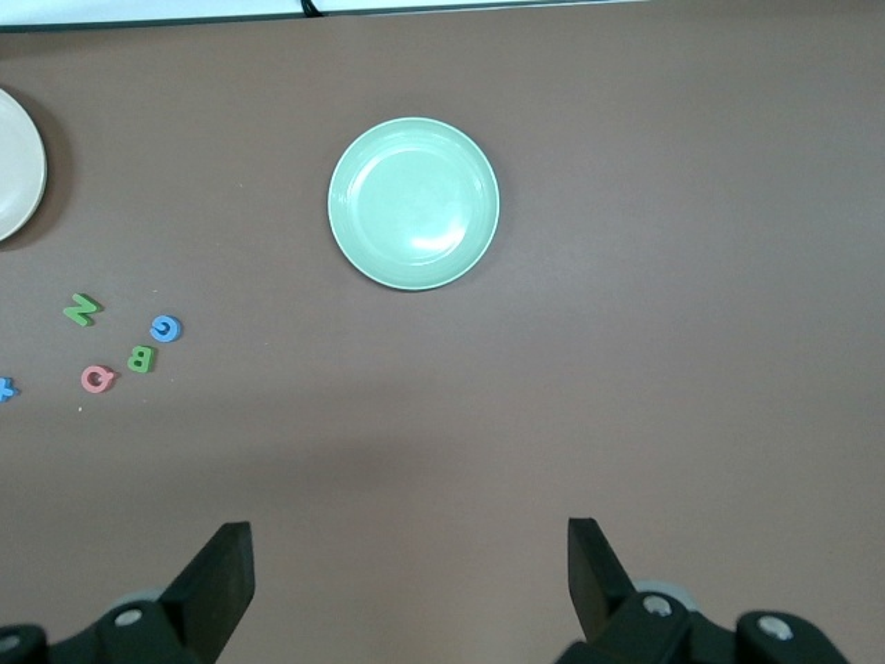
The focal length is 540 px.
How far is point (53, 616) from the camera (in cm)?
65.8
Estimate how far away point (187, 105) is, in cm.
63.4
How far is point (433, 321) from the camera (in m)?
0.647
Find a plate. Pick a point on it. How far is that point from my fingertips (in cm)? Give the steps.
Where the fingertips would meet: at (410, 529), depth ≈ 16.4 cm
Plate: at (412, 190), depth ≈ 63.3 cm
Forward = object depth − fingertip depth = 63.3 − 16.4 = 46.9 cm
Right of the fingertips ≈ -2.8 cm
Down from the fingertips ≈ -23.0 cm
Distance = √(forward² + right² + down²) = √(46.9² + (-2.8)² + (-23.0)²) = 52.3 cm
